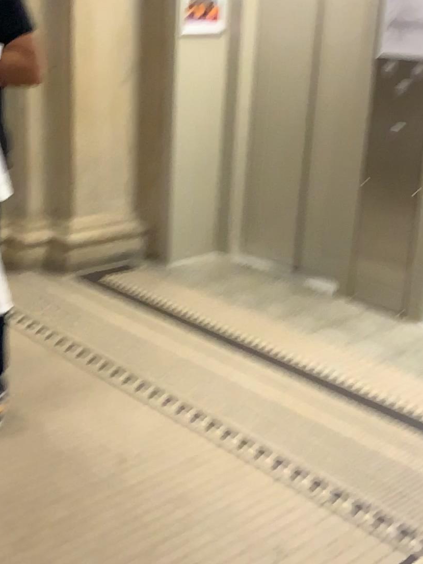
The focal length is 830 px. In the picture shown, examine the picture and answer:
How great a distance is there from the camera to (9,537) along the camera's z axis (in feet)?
7.77

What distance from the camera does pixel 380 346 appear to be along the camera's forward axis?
387 cm

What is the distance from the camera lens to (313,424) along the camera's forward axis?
123 inches

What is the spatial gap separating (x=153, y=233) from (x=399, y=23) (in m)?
1.84

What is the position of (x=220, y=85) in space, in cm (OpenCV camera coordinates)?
(5, -111, 466)

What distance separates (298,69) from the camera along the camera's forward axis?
14.8 feet

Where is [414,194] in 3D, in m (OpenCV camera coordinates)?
(0.95, -0.41, 3.94)

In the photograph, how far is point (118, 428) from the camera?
301cm

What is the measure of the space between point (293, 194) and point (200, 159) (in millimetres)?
569

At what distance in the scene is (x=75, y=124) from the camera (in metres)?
4.45

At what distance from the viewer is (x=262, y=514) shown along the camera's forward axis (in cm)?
256

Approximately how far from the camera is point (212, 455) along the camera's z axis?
286cm

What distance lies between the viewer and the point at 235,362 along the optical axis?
363 centimetres

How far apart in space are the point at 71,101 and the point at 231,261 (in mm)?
1330

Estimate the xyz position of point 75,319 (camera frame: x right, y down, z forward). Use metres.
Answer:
(-0.66, 0.18, 4.01)
